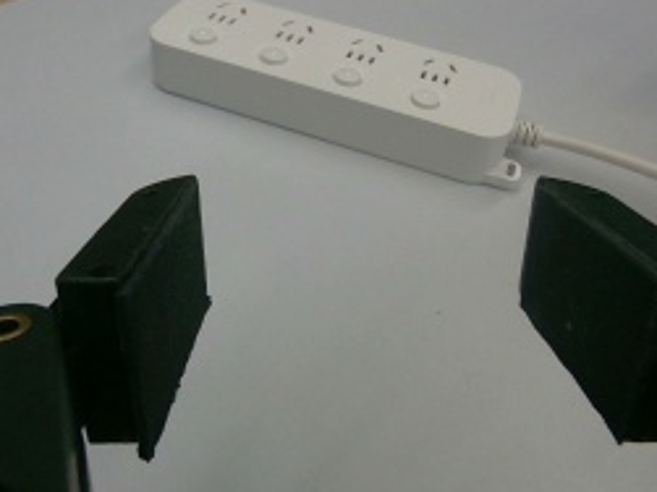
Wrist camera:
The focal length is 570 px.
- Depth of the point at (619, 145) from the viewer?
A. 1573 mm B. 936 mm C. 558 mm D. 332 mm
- D
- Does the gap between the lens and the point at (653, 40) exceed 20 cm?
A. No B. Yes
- B
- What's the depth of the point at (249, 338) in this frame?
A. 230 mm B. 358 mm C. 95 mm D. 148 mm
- A
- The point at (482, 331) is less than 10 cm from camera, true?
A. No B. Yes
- A
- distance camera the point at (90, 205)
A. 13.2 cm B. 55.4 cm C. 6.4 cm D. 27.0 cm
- D
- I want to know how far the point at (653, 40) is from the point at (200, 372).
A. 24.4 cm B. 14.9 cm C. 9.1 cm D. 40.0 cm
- D
